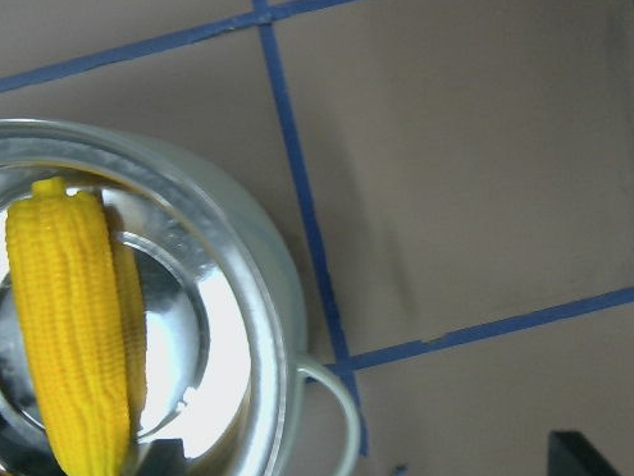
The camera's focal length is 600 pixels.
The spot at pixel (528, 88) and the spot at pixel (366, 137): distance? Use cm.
10.9 centimetres
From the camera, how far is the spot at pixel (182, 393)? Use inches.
14.2 inches
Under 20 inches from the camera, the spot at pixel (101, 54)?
Yes
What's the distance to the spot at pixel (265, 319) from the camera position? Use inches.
10.3 inches
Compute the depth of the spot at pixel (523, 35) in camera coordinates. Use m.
0.384 metres
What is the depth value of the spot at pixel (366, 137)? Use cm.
38.9 centimetres
